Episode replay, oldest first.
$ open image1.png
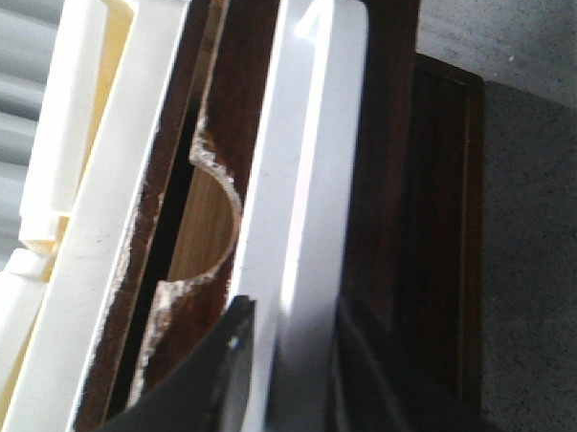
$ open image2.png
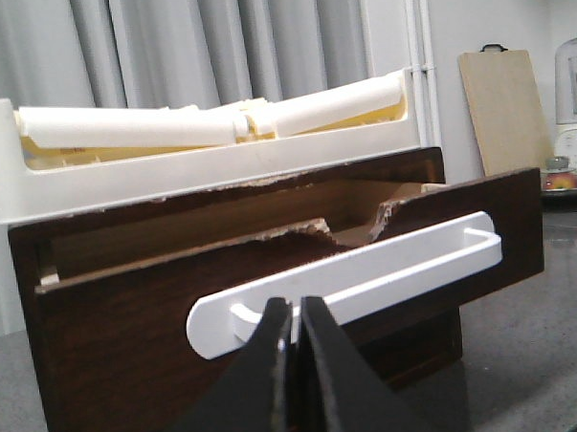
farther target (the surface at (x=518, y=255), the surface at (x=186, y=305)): The surface at (x=518, y=255).
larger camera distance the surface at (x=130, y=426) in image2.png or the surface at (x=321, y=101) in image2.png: The surface at (x=321, y=101) in image2.png.
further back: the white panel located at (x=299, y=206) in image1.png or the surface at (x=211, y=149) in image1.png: The surface at (x=211, y=149) in image1.png.
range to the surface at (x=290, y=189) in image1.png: 6.1 inches.
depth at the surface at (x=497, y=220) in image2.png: 12.5 inches.
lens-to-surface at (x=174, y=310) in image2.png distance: 8.6 inches.
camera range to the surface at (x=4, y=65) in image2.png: 28.9 inches.
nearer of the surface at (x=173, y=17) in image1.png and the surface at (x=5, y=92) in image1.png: The surface at (x=173, y=17) in image1.png.
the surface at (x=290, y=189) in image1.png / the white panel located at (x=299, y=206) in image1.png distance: 1.1 inches.
